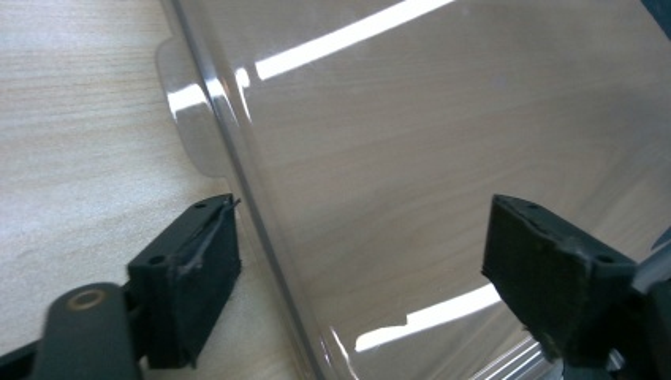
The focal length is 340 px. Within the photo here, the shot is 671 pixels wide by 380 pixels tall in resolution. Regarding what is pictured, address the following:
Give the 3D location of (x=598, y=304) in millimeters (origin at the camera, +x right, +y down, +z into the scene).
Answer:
(47, 21, 61)

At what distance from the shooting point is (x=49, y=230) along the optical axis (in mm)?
88

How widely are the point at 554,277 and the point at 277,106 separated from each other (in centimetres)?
10.7

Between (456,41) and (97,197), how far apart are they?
20.6cm

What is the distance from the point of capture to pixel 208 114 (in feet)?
0.394

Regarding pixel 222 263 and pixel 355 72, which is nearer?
pixel 222 263

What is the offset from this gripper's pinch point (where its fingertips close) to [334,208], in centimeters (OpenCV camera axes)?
(-1.0, -0.1, 1.6)

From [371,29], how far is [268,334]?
0.154 m

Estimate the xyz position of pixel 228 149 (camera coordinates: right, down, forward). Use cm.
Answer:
(-3.7, -1.4, 11.9)

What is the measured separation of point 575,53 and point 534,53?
67 mm

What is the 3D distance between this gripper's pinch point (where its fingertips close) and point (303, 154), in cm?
3.6

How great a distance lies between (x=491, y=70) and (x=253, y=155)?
17.3 centimetres

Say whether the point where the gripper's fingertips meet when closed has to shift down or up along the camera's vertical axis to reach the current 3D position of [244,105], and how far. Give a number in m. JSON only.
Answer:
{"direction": "up", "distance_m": 0.039}

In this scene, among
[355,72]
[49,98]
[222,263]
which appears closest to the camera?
[222,263]

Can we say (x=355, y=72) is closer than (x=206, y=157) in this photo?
No

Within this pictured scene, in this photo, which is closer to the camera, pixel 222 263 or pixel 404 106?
pixel 222 263

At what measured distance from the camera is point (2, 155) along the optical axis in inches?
3.52

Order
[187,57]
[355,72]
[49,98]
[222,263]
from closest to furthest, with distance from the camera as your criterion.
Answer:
1. [222,263]
2. [49,98]
3. [187,57]
4. [355,72]

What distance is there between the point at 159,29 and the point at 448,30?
167 millimetres

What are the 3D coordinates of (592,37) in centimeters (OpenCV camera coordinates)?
(24.3, -14.5, 32.3)

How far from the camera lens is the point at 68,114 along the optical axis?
0.329 feet

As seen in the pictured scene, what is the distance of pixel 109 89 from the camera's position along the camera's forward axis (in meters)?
0.108

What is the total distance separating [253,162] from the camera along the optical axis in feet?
0.400

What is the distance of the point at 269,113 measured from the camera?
0.435 ft

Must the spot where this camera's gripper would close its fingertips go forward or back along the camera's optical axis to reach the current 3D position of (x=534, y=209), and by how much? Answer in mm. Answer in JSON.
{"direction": "back", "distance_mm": 31}

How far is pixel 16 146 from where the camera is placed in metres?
0.092

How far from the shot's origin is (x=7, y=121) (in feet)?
0.304
